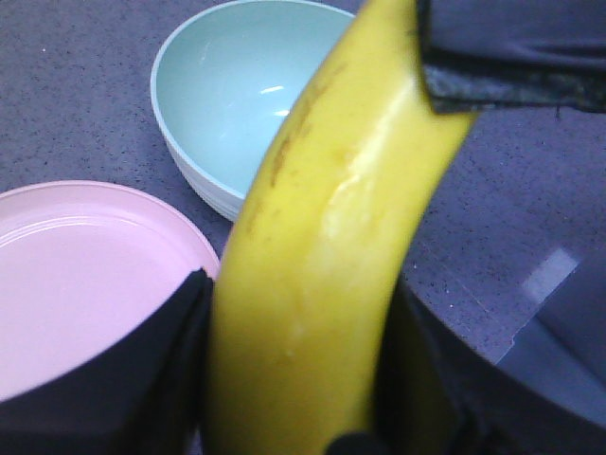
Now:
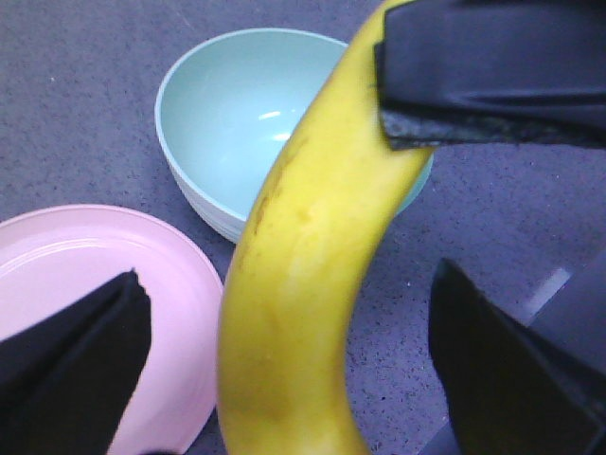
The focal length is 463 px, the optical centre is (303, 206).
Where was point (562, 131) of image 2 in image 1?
moved
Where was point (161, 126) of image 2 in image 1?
[156, 97]
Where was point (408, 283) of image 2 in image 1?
[414, 266]
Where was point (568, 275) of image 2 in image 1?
[580, 259]
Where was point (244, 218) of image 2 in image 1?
[244, 195]
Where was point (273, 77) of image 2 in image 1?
[275, 48]
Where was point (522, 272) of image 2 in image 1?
[532, 255]
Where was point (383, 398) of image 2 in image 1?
hidden
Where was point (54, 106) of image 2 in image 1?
[45, 78]
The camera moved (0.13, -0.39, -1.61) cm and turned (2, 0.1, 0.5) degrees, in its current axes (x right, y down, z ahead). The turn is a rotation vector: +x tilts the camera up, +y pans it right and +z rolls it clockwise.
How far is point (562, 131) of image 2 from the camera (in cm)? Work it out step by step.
Same point in image 1: it moved, so can't triangulate
Estimated depth: about 9.6 cm
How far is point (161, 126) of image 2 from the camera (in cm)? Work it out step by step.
Same point in image 1: (156, 97)
Lens distortion: small
Corrected for the turn = (156, 97) rotated by (-2, -0.1, -0.5) degrees = (155, 115)
Shift in y = 115 - 126 = -11 px
Pixels from centre = 115 - 206 = -91 px
Depth = (focal length * move down - pixels from centre * move ahead) / shift = (463 * (-0.39) - (-91) * (-1.61)) / (-11) = (-180.57 - 146.51) / (-11) = -327.08 / (-11) = 29.7 cm
